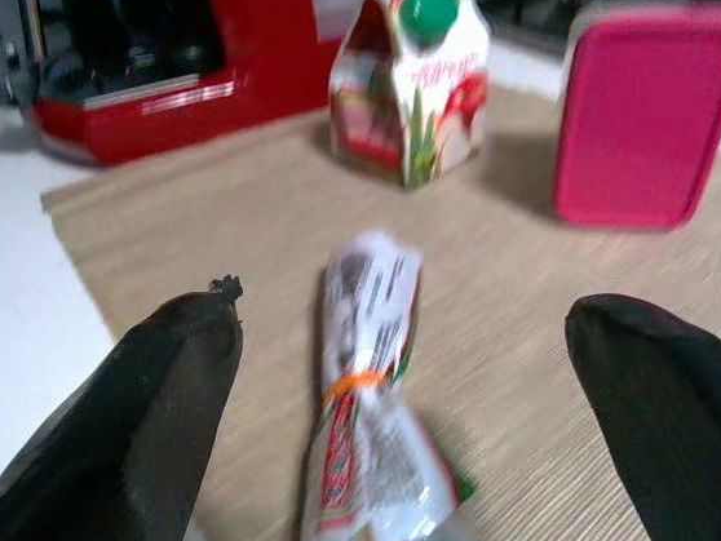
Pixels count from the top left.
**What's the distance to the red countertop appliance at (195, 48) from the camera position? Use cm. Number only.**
34.2

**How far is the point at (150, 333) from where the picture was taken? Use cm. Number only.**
7.7

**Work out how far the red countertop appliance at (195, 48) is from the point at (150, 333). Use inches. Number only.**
12.5

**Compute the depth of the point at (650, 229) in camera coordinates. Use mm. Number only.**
238

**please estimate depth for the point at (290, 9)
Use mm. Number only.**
331

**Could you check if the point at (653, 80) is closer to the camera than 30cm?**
Yes

